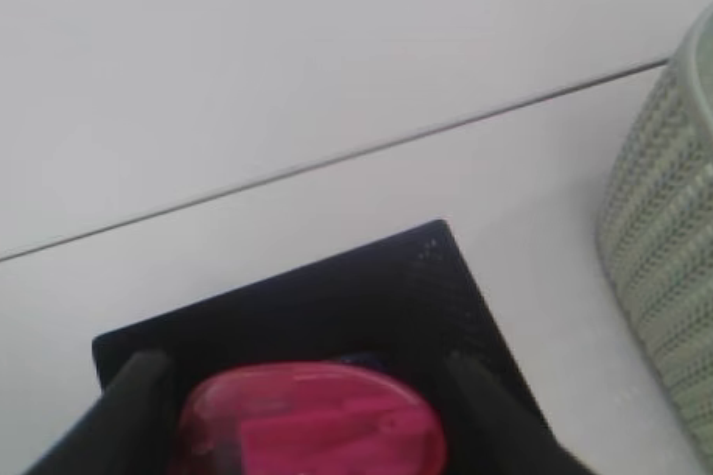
Along the camera's depth axis, is the pink pencil sharpener at [307, 469] farther or closer than the basket at [693, 218]? Answer in JSON. -> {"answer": "closer"}
In the photo, does the basket at [693, 218] lie right or left of the pink pencil sharpener at [307, 469]? Answer in JSON. -> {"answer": "right"}
Which way does the pink pencil sharpener at [307, 469] have to go in the picture to reach the basket at [693, 218]? Up or down? Answer in JSON. -> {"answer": "up"}
